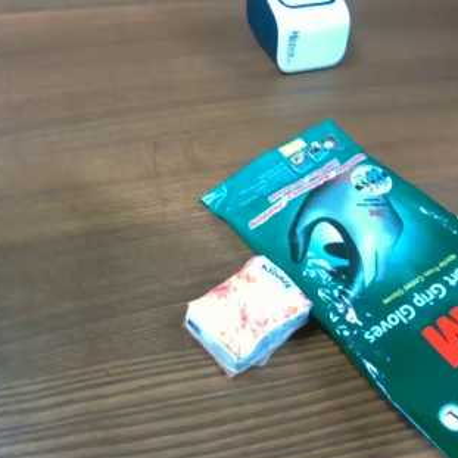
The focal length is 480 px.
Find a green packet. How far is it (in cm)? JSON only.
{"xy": [457, 326], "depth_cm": 29.7}
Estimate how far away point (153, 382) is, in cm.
31.0
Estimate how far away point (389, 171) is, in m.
0.387
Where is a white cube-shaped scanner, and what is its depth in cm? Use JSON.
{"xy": [301, 27], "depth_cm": 50.4}
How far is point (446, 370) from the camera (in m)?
0.283
